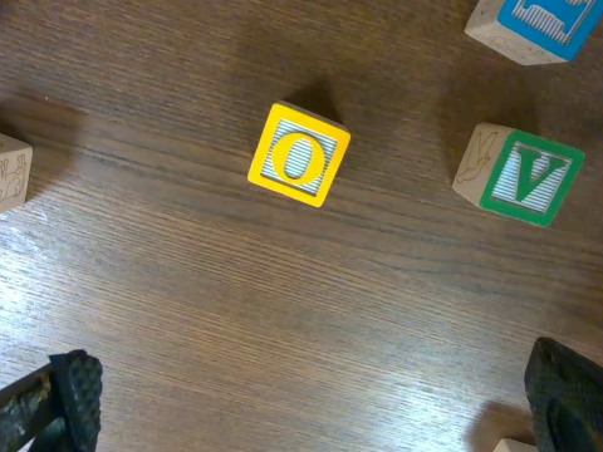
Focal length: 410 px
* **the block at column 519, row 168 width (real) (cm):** 4.0
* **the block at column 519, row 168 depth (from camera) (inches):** 5.8
